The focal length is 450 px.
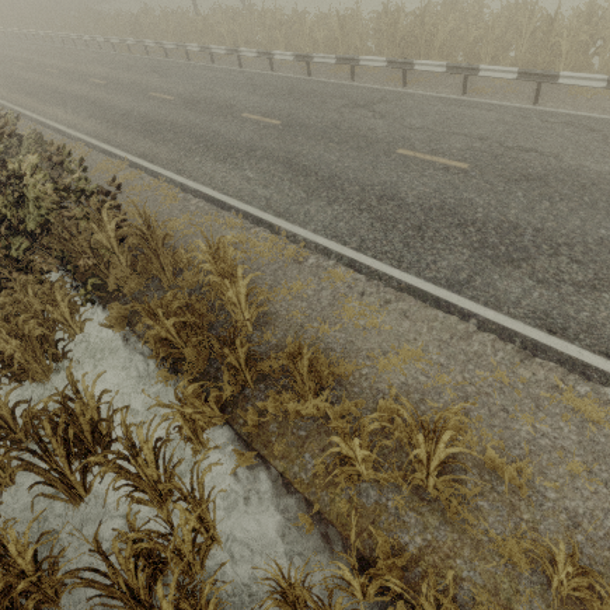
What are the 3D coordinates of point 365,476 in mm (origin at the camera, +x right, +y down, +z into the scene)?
(662, 1958, 5589)

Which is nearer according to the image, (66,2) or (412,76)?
(412,76)

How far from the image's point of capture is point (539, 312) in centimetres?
718

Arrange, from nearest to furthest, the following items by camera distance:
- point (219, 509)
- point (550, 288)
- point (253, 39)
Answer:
point (219, 509) → point (550, 288) → point (253, 39)

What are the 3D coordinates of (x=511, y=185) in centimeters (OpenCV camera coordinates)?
(410, -244, 934)

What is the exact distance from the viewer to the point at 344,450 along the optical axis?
5.26 metres

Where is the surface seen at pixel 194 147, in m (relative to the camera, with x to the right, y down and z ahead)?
(-3.38, -4.77, 12.88)

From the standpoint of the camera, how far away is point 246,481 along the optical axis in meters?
6.39

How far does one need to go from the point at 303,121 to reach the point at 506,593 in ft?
38.4

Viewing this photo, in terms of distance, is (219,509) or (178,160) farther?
(178,160)

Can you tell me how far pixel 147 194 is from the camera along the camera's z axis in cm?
1173

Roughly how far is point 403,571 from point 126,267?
7.13 m

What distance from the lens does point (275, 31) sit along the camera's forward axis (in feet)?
63.0

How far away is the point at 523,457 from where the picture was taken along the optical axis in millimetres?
5921

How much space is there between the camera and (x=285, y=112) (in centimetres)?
1365

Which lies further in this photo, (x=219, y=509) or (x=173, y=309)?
(x=173, y=309)

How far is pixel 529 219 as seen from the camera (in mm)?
8557

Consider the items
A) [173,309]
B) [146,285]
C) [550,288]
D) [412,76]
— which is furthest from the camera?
[412,76]

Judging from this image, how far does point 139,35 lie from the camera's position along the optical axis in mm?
24986

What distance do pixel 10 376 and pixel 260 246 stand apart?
528 cm

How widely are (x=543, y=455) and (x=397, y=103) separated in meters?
10.6

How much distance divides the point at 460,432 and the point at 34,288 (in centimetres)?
772
